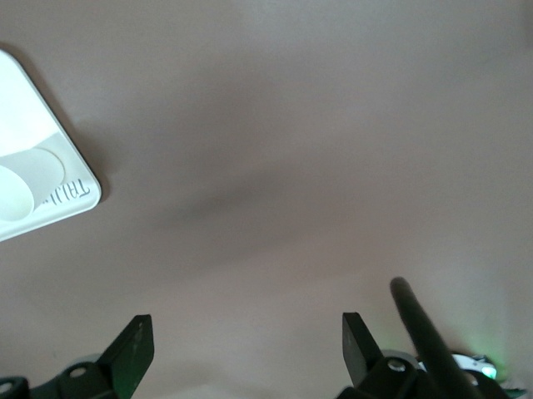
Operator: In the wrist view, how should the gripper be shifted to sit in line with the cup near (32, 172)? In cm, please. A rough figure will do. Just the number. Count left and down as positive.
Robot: [26, -7]
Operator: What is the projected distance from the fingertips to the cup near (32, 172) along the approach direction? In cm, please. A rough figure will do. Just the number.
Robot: 22
